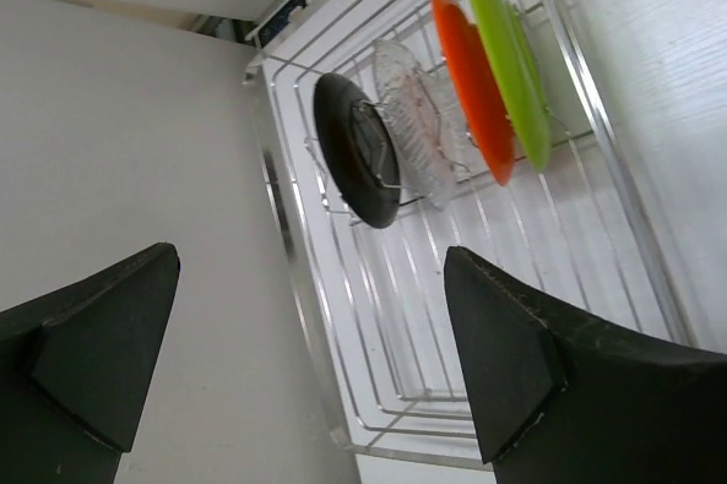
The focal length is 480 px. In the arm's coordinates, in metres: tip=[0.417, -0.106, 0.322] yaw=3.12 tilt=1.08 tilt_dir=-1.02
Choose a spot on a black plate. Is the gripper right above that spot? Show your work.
Black plate: pixel (357, 148)
Going straight down, the gripper lands at: (612, 210)
Error right in the picture ≈ -0.161 m
Error up in the picture ≈ 0.050 m
Picture right, in the arm's axes = (cos(yaw), sin(yaw)) = (cos(3.12), sin(3.12)) = (-1.000, 0.022)
Picture up, in the arm's axes = (-sin(yaw), cos(yaw)) = (-0.022, -1.000)
Move = error right · picture right + error up · picture up = -0.161 · (-1.000, 0.022) + 0.050 · (-0.022, -1.000) = (0.160, -0.054) m
Goal = tip + move = (0.417, -0.106) + (0.160, -0.054) = (0.577, -0.160) m
Length of the move = √(0.160² + (-0.054)²) = 0.169 m
Lined up (within 0.02 m)? 0.169 ≥ 0.02, so no
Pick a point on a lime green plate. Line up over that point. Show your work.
Lime green plate: pixel (499, 26)
Going straight down, the gripper lands at: (612, 210)
Error right in the picture ≈ -0.023 m
Error up in the picture ≈ 0.114 m
Picture right, in the arm's axes = (cos(yaw), sin(yaw)) = (cos(3.12), sin(3.12)) = (-1.000, 0.022)
Picture up, in the arm's axes = (-sin(yaw), cos(yaw)) = (-0.022, -1.000)
Move = error right · picture right + error up · picture up = -0.023 · (-1.000, 0.022) + 0.114 · (-0.022, -1.000) = (0.020, -0.115) m
Goal = tip + move = (0.417, -0.106) + (0.020, -0.115) = (0.437, -0.221) m
Length of the move = √(0.020² + (-0.115)²) = 0.117 m
Lined up before moving (within 0.02 m)? 0.117 ≥ 0.02, so no
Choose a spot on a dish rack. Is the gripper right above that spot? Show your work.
Dish rack: pixel (568, 228)
Going straight down, the gripper lands at: (612, 210)
Error right in the picture ≈ -0.032 m
Error up in the picture ≈ -0.016 m
Picture right, in the arm's axes = (cos(yaw), sin(yaw)) = (cos(3.12), sin(3.12)) = (-1.000, 0.022)
Picture up, in the arm's axes = (-sin(yaw), cos(yaw)) = (-0.022, -1.000)
Move = error right · picture right + error up · picture up = -0.032 · (-1.000, 0.022) + (-0.016) · (-0.022, -1.000) = (0.032, 0.015) m
Goal = tip + move = (0.417, -0.106) + (0.032, 0.015) = (0.449, -0.091) m
Length of the move = √(0.032² + 0.015²) = 0.035 m
Lined up (within 0.02 m)? 0.035 ≥ 0.02, so no
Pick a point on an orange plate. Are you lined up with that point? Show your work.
Orange plate: pixel (470, 71)
Going straight down, the gripper lands at: (612, 210)
Error right in the picture ≈ -0.040 m
Error up in the picture ≈ 0.089 m
Picture right, in the arm's axes = (cos(yaw), sin(yaw)) = (cos(3.12), sin(3.12)) = (-1.000, 0.022)
Picture up, in the arm's axes = (-sin(yaw), cos(yaw)) = (-0.022, -1.000)
Move = error right · picture right + error up · picture up = -0.040 · (-1.000, 0.022) + 0.089 · (-0.022, -1.000) = (0.038, -0.090) m
Goal = tip + move = (0.417, -0.106) + (0.038, -0.090) = (0.455, -0.196) m
Length of the move = √(0.038² + (-0.090)²) = 0.098 m
Lined up (within 0.02 m)? 0.098 ≥ 0.02, so no
